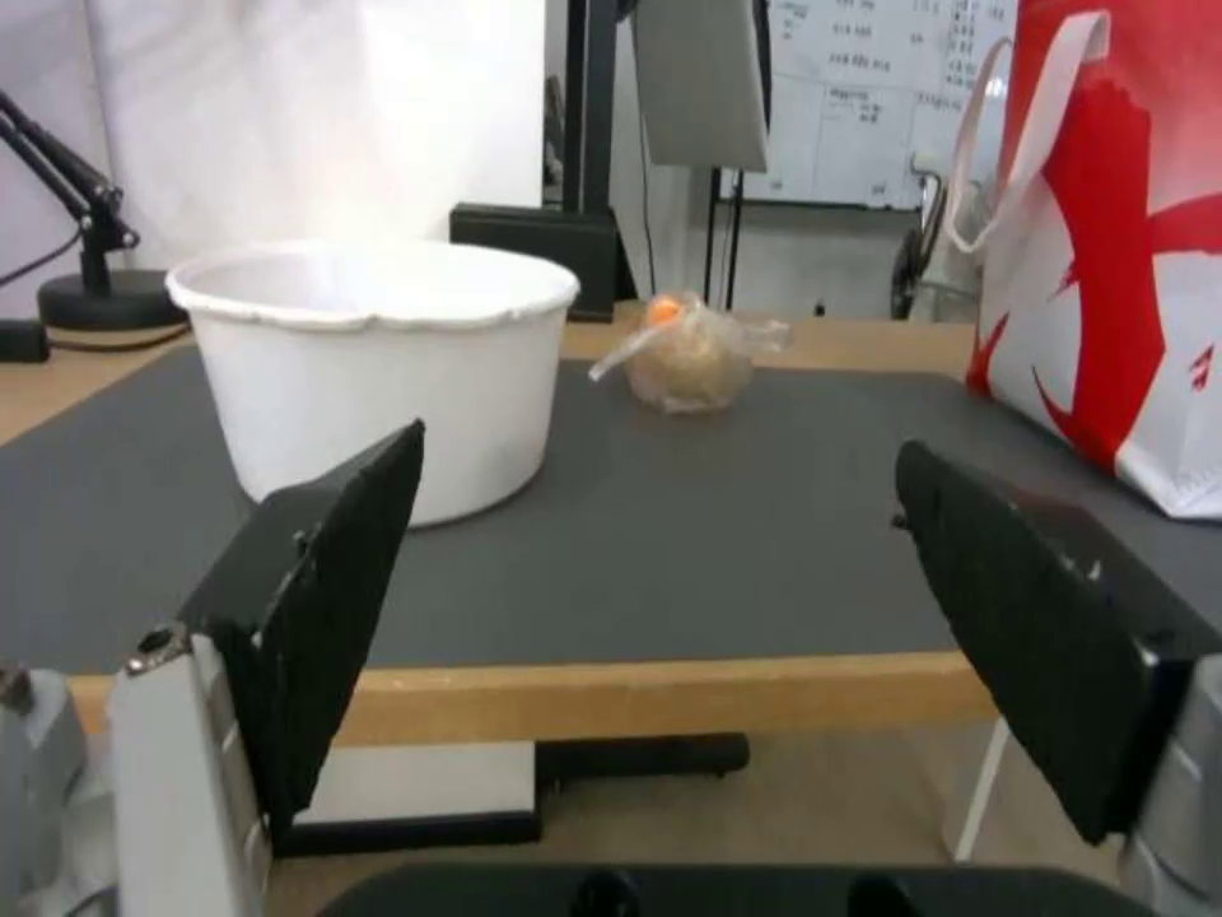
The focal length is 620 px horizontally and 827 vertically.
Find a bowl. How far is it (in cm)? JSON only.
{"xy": [376, 368], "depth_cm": 28.5}
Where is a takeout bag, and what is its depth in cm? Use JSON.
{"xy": [1109, 242], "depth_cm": 41.9}
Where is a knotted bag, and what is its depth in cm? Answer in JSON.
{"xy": [688, 353], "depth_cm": 47.6}
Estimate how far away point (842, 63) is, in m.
2.814
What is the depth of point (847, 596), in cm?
30.8
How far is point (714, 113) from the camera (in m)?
1.891
